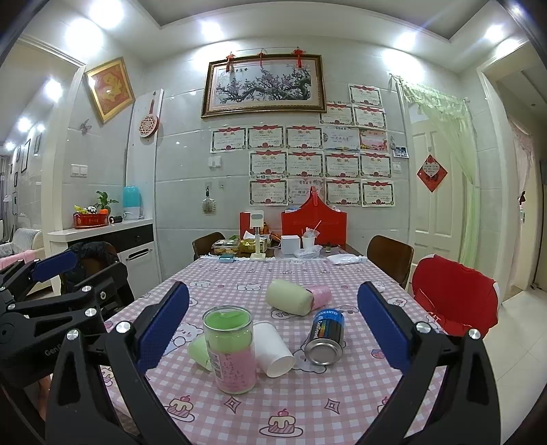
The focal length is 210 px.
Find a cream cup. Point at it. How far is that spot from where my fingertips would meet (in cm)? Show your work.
Where the fingertips would meet: at (273, 281), depth: about 12.9 cm
Cream cup: at (289, 296), depth: about 48.5 cm
Forward = object depth - fingertip depth = 48.5 - 12.9 = 35.6 cm
Right of the fingertips: about 3.9 cm
Down from the fingertips: about 13.8 cm
Straight-line distance = sqrt(forward^2 + right^2 + down^2) = sqrt(35.6^2 + 3.9^2 + 13.8^2) = 38.4 cm
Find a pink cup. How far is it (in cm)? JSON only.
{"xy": [321, 295], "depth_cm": 50.9}
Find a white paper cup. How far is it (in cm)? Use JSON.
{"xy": [274, 348], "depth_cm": 29.3}
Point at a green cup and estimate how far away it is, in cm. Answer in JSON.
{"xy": [200, 353], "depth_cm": 28.2}
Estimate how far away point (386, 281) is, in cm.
65.6
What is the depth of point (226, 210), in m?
1.54
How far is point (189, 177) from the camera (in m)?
1.54
